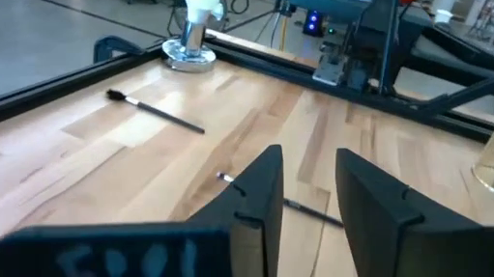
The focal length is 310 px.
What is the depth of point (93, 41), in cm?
258.1
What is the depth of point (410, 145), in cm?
49.8
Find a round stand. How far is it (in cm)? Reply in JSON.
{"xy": [195, 64], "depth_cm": 55.1}
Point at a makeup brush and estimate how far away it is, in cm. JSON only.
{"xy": [115, 95], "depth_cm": 42.3}
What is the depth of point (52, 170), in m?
0.29
